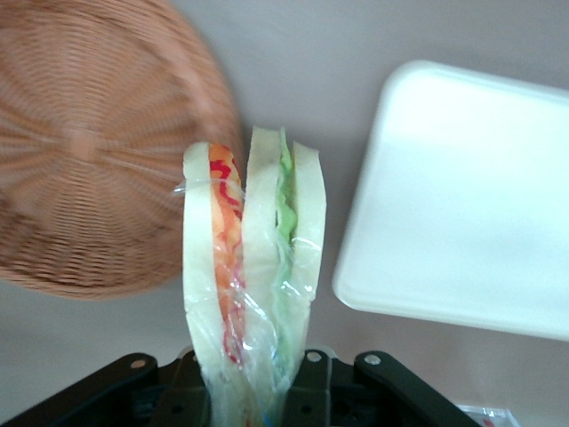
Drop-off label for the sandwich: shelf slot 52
Quick one: depth of the spot at pixel (54, 339)? No need to be exact.
=> About 42 cm.
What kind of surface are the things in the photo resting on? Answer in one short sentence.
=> They are on a plain grey surface.
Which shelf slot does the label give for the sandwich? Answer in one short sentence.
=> The label gives shelf slot 52.
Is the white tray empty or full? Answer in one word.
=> Empty
I need to know: is the basket at (80, 151) nearer the camera than the sandwich at (252, 266) is?
=> No.
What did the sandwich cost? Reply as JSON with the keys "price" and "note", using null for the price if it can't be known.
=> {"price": null, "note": "The photo can't tell what the sandwich cost."}
